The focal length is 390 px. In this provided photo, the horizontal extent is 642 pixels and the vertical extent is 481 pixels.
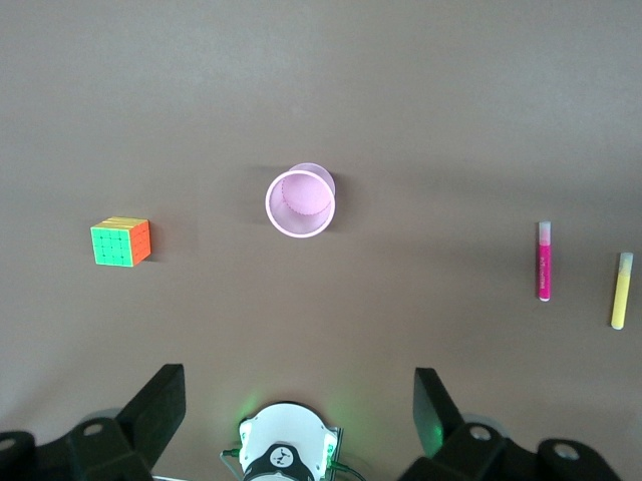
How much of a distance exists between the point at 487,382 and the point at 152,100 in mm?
715

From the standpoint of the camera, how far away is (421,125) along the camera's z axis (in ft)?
1.815

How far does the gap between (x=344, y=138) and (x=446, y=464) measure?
0.520m

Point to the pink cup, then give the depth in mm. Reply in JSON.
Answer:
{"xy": [300, 201], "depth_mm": 594}

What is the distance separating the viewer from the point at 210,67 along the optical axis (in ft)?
1.792

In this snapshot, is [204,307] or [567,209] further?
[204,307]

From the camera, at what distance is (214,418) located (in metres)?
0.751

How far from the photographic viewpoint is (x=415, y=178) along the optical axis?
1.898 feet

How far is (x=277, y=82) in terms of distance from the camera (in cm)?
54.7

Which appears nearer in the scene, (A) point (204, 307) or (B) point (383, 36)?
(B) point (383, 36)

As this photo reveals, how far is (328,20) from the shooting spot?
51.7 centimetres

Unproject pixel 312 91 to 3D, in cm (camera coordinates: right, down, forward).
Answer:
(-1.6, -21.7, 54.8)

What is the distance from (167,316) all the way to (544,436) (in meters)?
0.723

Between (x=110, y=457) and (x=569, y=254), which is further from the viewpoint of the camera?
(x=569, y=254)

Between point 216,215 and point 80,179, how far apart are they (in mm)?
222

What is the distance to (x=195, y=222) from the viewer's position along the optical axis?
623 millimetres

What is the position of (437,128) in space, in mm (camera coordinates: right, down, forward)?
(163, -166, 553)

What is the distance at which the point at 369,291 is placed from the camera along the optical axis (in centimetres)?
64.2
